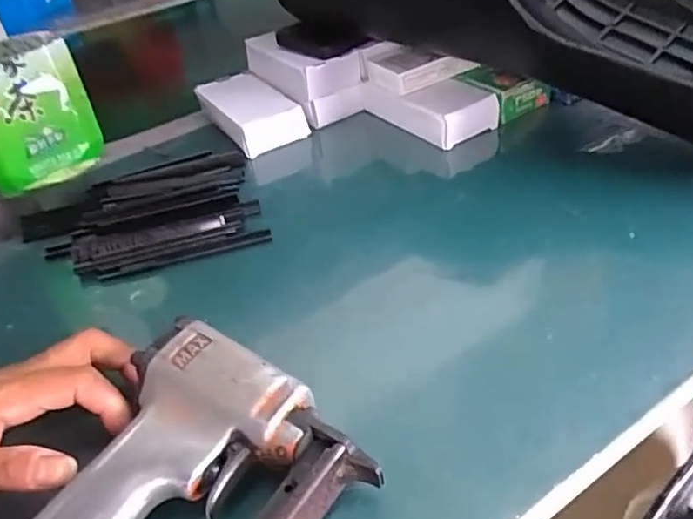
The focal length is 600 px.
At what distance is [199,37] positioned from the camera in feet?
5.080

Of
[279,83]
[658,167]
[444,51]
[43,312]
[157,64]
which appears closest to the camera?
[43,312]

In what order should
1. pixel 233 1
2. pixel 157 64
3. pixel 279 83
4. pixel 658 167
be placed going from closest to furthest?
pixel 658 167 < pixel 279 83 < pixel 233 1 < pixel 157 64

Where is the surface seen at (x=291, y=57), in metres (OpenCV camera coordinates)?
(-0.054, -0.198, 0.590)

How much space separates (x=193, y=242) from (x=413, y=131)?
23.1 cm

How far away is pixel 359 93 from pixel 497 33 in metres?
0.166

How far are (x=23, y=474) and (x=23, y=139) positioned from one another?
0.972 feet

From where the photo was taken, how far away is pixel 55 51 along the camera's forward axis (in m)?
0.482

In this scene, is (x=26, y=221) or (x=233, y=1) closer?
(x=26, y=221)

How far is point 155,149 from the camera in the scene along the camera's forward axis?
2.004 feet

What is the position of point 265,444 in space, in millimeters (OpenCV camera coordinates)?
(-37, 85, 278)

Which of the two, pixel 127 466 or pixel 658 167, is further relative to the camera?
pixel 658 167

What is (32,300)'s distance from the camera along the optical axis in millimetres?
441

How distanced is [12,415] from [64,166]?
270 millimetres

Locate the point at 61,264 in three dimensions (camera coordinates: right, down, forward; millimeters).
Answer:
(-225, 4, 477)

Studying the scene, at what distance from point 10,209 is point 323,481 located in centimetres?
45.5

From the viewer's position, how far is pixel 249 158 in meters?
0.572

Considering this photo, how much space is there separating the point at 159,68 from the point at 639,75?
1.495 m

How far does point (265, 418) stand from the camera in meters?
0.280

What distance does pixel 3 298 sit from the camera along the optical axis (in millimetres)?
449

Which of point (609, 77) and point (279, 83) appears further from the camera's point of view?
point (279, 83)

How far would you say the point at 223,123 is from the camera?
0.589 metres

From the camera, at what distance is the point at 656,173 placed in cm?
47.6
